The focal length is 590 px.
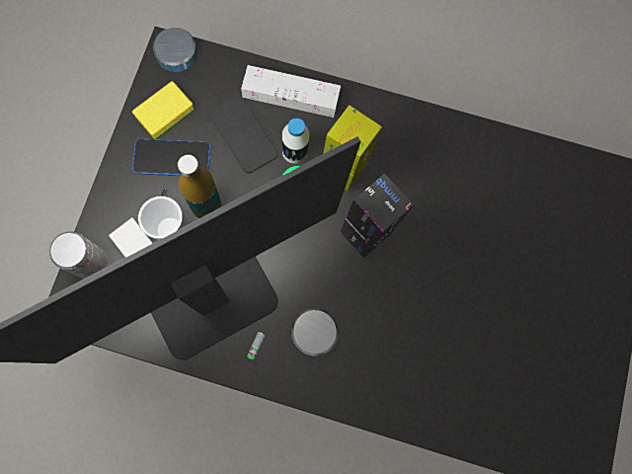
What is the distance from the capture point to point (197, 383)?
1712 mm

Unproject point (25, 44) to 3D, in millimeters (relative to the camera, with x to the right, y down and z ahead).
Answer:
(-969, -640, 1918)

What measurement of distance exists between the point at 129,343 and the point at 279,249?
0.328 meters

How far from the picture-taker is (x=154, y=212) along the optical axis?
1073 mm

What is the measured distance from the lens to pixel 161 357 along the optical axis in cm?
106.7

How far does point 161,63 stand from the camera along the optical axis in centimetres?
117.2

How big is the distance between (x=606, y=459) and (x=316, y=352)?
550mm

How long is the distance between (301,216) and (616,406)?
69.3 cm

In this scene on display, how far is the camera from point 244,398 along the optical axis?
1711 millimetres

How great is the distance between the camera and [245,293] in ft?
3.584

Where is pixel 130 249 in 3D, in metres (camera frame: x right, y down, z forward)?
(-0.340, 0.023, 1.065)

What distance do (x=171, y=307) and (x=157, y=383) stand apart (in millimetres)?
722

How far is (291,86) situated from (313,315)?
0.449m

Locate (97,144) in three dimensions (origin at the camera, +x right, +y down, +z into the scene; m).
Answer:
(-0.701, -0.296, 1.856)

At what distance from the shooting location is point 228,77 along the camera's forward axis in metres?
1.198

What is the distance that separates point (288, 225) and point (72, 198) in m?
1.177

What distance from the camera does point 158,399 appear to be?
66.76 inches

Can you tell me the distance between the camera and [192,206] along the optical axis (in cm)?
105.2
